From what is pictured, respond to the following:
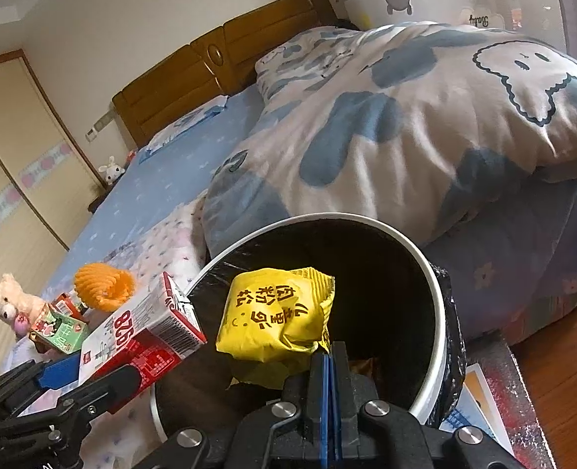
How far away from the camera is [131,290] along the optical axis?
0.320m

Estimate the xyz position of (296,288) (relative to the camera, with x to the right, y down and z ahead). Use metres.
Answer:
(0.003, 0.022, 0.120)

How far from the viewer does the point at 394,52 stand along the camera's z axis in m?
0.418

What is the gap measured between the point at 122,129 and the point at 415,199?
258.3cm

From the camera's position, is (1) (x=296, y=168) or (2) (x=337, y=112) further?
(2) (x=337, y=112)

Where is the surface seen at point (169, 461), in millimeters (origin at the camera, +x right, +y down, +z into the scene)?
(-30, 52, 53)

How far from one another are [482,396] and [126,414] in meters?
0.414

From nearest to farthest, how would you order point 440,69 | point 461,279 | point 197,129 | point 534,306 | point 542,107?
point 542,107 < point 440,69 < point 461,279 < point 534,306 < point 197,129

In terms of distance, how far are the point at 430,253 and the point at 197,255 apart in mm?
287

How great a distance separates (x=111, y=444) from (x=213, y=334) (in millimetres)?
137

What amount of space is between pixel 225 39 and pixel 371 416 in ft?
7.649

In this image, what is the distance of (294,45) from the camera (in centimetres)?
166.5

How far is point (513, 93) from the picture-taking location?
21.8 cm

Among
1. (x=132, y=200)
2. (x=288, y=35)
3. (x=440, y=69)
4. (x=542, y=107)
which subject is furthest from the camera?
(x=288, y=35)

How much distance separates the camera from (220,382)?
20.8cm

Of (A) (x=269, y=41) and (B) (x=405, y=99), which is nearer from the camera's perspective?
(B) (x=405, y=99)

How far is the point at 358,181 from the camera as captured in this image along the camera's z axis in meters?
0.263

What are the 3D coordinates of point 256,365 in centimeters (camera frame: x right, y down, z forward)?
(-1.3, 5.0, 10.9)

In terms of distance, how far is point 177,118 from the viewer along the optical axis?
2109 mm

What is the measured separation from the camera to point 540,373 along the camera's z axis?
1.587 feet

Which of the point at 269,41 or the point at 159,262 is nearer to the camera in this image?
the point at 159,262

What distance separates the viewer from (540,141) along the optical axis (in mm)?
208
